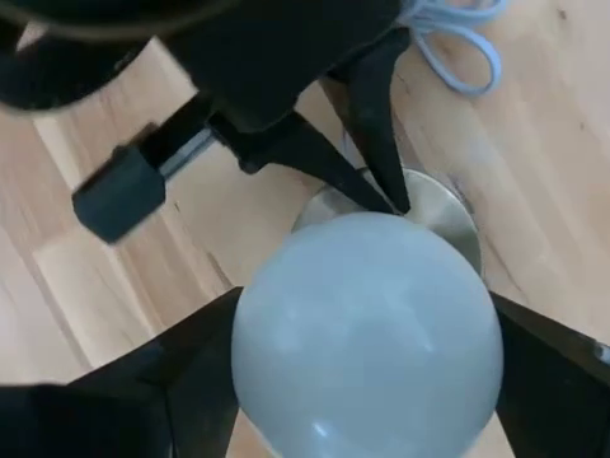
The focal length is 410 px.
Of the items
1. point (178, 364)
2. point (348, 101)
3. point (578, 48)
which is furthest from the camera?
point (578, 48)

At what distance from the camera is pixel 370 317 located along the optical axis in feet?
0.251

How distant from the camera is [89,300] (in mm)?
255

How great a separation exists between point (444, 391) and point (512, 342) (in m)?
0.019

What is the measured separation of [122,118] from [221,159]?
6.5 cm

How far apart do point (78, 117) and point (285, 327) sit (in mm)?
231

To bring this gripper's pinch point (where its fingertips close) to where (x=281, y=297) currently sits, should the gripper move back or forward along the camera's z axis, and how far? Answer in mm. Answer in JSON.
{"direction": "back", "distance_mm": 26}

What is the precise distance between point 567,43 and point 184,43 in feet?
0.636

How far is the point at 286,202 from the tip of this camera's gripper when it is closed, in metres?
0.125

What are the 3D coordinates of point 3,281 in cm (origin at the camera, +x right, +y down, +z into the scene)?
(-18.9, 3.3, 26.6)

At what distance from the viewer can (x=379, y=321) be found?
0.250 ft

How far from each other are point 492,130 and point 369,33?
0.138 metres

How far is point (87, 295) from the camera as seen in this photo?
25.5 cm

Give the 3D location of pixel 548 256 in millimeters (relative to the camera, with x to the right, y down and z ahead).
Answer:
(122, 14, 198)

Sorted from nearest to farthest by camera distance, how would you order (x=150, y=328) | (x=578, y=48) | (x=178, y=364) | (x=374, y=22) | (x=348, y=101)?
(x=178, y=364) < (x=374, y=22) < (x=348, y=101) < (x=578, y=48) < (x=150, y=328)

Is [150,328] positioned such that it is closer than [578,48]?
No

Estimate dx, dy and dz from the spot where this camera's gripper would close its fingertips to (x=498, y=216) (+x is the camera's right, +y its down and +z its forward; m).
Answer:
(0.082, -0.025, 0.095)

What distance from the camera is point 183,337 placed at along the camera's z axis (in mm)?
75

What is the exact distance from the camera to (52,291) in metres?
0.259

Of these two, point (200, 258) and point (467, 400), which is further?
point (200, 258)

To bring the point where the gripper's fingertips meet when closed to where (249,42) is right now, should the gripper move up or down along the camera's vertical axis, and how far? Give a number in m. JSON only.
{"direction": "up", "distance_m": 0.058}

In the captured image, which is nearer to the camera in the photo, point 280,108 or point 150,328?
point 280,108

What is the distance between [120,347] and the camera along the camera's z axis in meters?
0.252

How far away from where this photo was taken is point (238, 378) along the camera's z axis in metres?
0.085

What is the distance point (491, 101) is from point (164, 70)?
0.178 meters

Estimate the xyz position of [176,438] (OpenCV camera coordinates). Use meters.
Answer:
(-0.019, 0.031, 0.062)

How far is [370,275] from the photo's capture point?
0.259 ft
